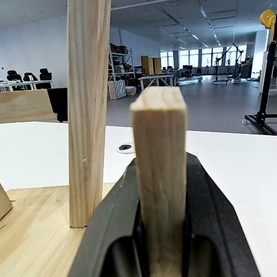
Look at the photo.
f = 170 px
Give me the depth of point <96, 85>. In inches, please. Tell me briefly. Measured from the camera, point <96, 85> is 4.6in away.
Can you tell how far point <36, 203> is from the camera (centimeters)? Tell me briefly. The camera sees point <36, 203> at a depth of 18.3cm.
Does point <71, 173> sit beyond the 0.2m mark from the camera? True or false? False.
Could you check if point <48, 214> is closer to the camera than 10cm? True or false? False.
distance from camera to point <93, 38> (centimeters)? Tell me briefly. Point <93, 38> has a depth from the camera of 10.7cm.
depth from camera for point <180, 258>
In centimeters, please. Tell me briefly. The distance from the camera to point <180, 258> is 6.1cm.
